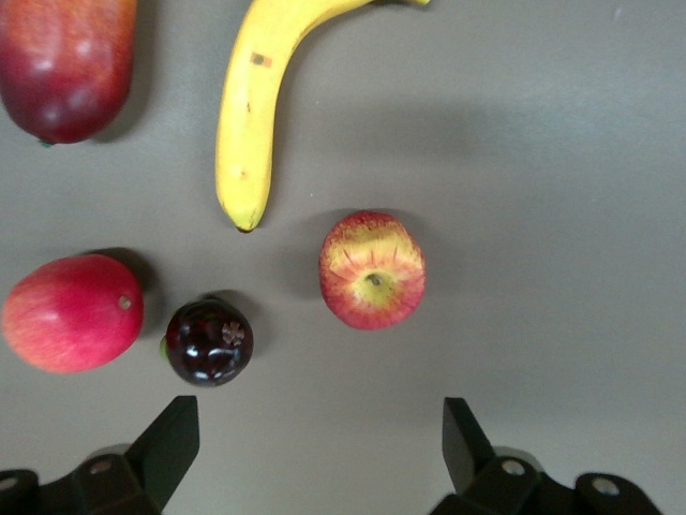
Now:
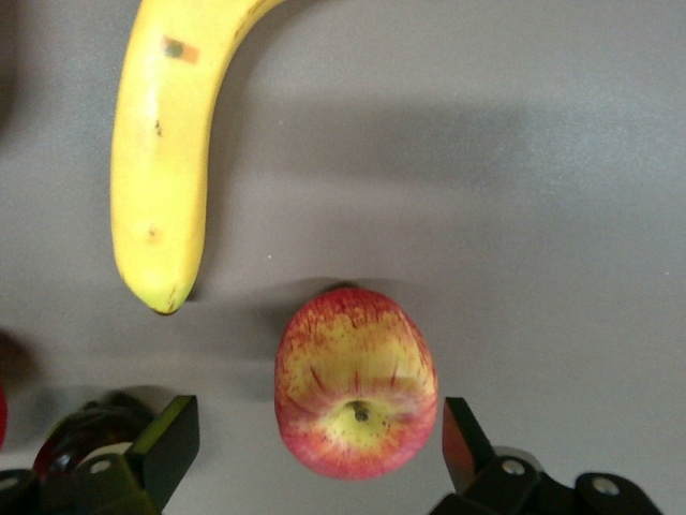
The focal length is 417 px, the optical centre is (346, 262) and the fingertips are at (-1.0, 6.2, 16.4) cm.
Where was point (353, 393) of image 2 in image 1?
[370, 265]
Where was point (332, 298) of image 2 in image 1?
[355, 217]
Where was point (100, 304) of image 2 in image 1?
[199, 231]
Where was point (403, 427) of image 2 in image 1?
[403, 290]
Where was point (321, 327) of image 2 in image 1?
[348, 231]
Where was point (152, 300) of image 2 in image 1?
[240, 220]
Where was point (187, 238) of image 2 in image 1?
[263, 177]
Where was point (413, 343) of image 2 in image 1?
[407, 237]
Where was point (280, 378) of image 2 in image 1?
[324, 262]
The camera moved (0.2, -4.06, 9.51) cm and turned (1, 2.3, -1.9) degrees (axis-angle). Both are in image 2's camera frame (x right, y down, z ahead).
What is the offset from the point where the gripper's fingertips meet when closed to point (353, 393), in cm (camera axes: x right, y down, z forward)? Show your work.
In image 1: (370, 265)
Lens distortion: small
With the camera's turn undone = (370, 265) rotated by (-1, -2.3, 1.9) degrees = (353, 273)
Shift in y = 273 - 393 = -120 px
Pixels from centre = 273 - 262 = 11 px
Depth = (focal length × move down - pixels from centre × move ahead) / shift = (417 × (-4.06) - 11 × 9.51) / (-120) = (-1693.02 - 104.61) / (-120) = -1797.63 / (-120) = 15.0 cm
Right of the camera = (x - centre x) × depth / focal length = (353 - 346) × 15.0 / 417 = 0.3 cm
Down from the camera = (y - centre y) × depth / focal length = (393 - 262) × 15.0 / 417 = 4.7 cm
From the fingertips = (right, down, depth) - fingertips = (0.3, 4.7, 15.0) - (-1.0, 6.2, 16.4) = (1.3, -1.5, -1.4) cm
Would closing now pinch that exact spot? maybe
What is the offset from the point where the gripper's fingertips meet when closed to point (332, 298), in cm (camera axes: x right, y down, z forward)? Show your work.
In image 1: (355, 217)
Lens distortion: small
With the camera's turn undone = (355, 217) rotated by (-1, -2.3, 1.9) degrees = (340, 224)
Shift in y = 224 - 298 = -74 px
Pixels from centre = 224 - 262 = -38 px
Depth = (focal length × move down - pixels from centre × move ahead) / shift = (417 × (-4.06) - (-38) × 9.51) / (-74) = (-1693.02 - (-361.38)) / (-74) = -1331.64 / (-74) = 18.0 cm
Right of the camera = (x - centre x) × depth / focal length = (332 - 346) × 18.0 / 417 = -0.6 cm
Down from the camera = (y - centre y) × depth / focal length = (298 - 262) × 18.0 / 417 = 1.6 cm
From the fingertips = (right, down, depth) - fingertips = (-0.6, 1.6, 18.0) - (-1.0, 6.2, 16.4) = (0.4, -4.6, 1.6) cm
Would closing now pinch that exact spot? no
